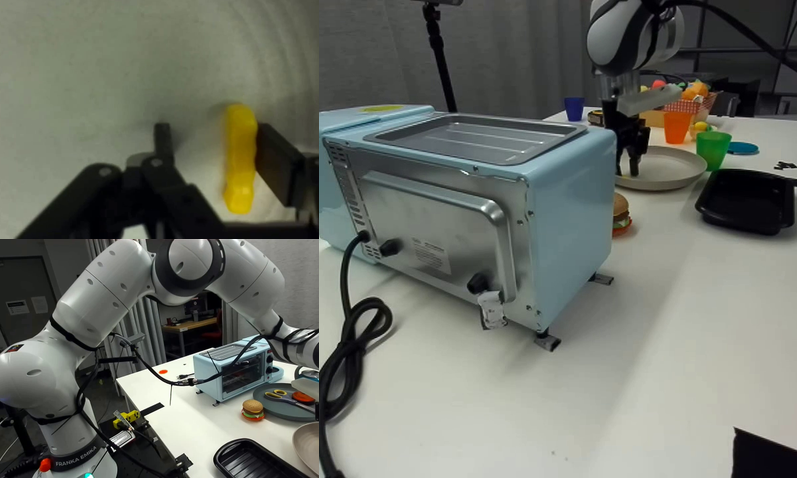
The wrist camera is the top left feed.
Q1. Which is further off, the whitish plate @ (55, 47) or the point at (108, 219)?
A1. whitish plate @ (55, 47)

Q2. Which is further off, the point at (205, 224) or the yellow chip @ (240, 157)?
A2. yellow chip @ (240, 157)

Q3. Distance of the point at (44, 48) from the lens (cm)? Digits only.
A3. 16.7

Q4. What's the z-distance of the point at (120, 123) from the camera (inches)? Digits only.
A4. 6.9

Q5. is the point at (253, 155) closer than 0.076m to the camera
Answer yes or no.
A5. no

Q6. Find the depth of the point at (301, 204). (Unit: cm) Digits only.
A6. 10.7

